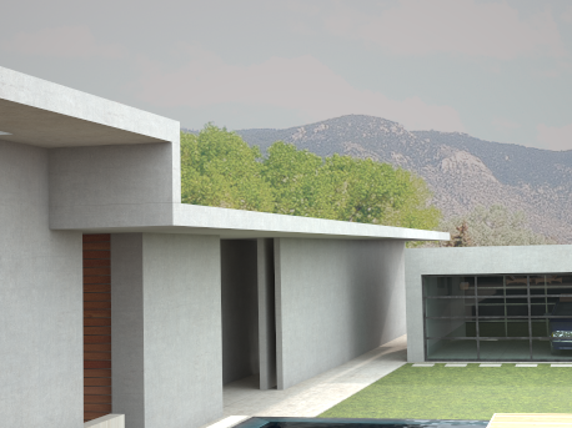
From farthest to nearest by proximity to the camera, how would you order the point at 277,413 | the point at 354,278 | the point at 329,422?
1. the point at 354,278
2. the point at 277,413
3. the point at 329,422

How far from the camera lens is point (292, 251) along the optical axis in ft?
75.0

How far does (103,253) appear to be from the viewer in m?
15.6

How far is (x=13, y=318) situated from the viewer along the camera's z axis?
11698 mm

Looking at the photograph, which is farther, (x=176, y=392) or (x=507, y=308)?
(x=507, y=308)

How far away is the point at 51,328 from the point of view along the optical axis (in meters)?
12.5

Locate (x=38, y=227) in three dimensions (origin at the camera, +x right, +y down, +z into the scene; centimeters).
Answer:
(-274, 15, 1227)

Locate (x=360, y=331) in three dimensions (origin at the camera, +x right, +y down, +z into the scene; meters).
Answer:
(1.96, 3.08, 29.29)

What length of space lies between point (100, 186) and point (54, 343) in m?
1.87

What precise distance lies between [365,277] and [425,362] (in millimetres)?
3833

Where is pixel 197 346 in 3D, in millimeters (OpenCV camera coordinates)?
(-1356, 2035, 17171)

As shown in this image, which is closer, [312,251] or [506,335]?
[312,251]

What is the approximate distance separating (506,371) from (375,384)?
3.77 metres

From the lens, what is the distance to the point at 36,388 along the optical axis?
39.9 feet

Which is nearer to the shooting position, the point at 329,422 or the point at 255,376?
the point at 329,422

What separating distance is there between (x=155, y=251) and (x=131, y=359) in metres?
1.55

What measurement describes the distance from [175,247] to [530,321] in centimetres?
1282

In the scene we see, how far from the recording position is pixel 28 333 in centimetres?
1201

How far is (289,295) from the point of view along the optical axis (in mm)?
22456

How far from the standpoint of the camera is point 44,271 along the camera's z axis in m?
12.4

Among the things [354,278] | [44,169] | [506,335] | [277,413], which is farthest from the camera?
[354,278]

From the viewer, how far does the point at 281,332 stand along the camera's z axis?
2186 cm

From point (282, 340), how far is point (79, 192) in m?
10.1
